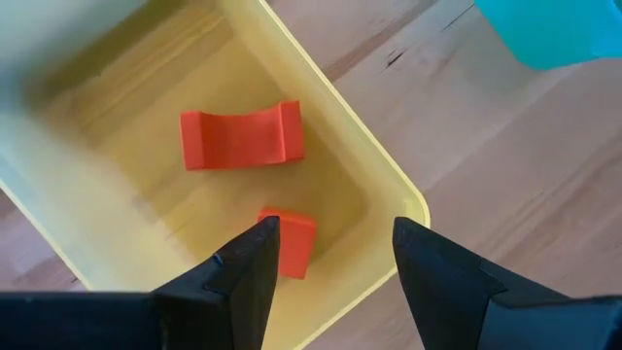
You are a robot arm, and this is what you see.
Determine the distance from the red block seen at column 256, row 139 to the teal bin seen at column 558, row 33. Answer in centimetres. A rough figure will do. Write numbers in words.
Sixteen centimetres.
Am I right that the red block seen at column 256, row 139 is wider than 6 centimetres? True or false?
False.
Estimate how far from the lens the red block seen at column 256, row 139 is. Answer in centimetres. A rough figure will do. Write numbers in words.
Seventeen centimetres.
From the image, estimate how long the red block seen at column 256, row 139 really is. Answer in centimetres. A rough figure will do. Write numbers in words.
Six centimetres.
